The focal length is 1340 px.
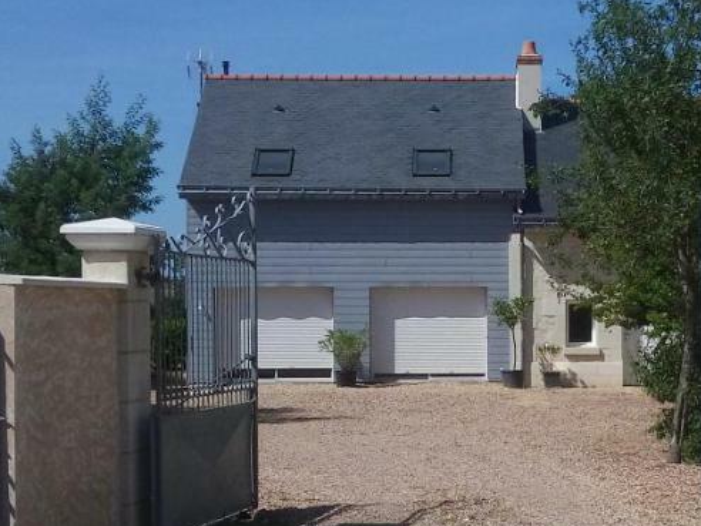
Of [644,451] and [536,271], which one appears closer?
[644,451]

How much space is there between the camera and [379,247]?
91.2 ft

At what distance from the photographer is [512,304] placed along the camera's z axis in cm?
2650

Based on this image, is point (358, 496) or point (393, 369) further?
point (393, 369)

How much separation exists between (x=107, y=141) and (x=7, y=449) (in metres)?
21.7

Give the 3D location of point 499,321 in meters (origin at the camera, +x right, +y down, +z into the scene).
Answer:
(2.99, 1.17, 26.90)

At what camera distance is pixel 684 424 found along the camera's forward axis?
15.0 meters

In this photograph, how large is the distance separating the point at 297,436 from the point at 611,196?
6133 mm

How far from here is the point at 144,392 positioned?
381 inches

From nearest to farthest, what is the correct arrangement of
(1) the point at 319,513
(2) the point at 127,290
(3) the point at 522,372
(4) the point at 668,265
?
(2) the point at 127,290, (1) the point at 319,513, (4) the point at 668,265, (3) the point at 522,372

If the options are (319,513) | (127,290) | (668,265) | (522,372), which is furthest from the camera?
(522,372)

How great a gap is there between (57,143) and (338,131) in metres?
5.73

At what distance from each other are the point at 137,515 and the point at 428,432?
9.18m

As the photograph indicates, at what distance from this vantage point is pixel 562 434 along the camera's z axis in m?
18.1

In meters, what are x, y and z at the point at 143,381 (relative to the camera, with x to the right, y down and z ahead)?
(-1.44, 0.84, 9.66)

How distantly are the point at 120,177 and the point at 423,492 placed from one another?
17107mm

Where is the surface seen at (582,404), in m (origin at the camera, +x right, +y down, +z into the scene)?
(3.92, 2.39, 22.45)

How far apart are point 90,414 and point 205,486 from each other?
1718 mm

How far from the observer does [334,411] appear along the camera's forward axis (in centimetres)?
2190

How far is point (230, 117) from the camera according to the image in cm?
2970

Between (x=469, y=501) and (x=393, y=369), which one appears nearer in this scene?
(x=469, y=501)

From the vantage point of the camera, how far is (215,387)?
419 inches

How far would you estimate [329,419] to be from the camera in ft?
67.3
